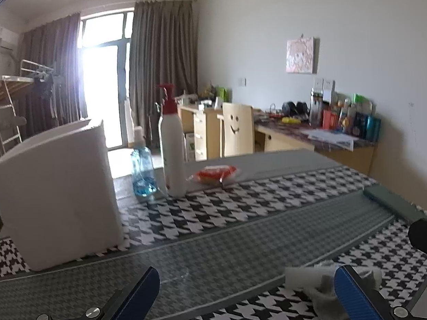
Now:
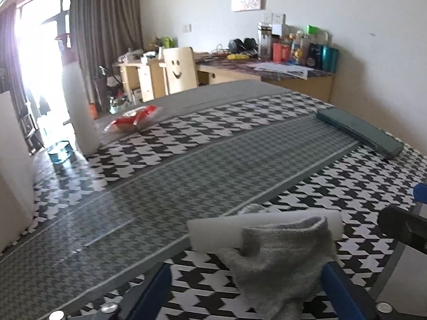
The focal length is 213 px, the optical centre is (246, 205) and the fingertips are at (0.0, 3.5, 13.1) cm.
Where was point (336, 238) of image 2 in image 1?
[377, 285]
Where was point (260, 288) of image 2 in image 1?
[330, 311]
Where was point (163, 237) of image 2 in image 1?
[260, 276]
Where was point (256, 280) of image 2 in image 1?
[328, 307]
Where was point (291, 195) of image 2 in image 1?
[347, 256]
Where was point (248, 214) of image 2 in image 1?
[323, 267]
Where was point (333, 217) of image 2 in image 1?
[376, 271]
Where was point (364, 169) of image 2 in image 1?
[397, 239]
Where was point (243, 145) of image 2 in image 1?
[310, 215]
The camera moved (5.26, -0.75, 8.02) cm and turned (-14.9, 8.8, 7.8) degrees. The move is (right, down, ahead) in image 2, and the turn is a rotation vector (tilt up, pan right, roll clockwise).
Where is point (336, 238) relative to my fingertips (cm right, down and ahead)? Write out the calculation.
Same point in image 1: (377, 285)
Lens distortion: too large to triangulate
Estimated depth ≈ 12.9 cm
Right of the camera ≈ 5.9 cm
Down from the camera ≈ 2.1 cm
Offset = (right, down, depth) - fingertips = (5.9, 2.1, 12.9) - (0.0, 3.5, 13.1) = (5.9, -1.4, -0.2) cm
Between the fingers? no
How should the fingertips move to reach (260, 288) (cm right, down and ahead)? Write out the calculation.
Same point in image 1: (330, 311)
Lens distortion: too large to triangulate
Estimated depth ≈ 11.6 cm
Right of the camera ≈ 0.8 cm
Down from the camera ≈ 4.8 cm
Offset = (right, down, depth) - fingertips = (0.8, 4.8, 11.6) - (0.0, 3.5, 13.1) = (0.8, 1.3, -1.5) cm
Between the fingers? yes
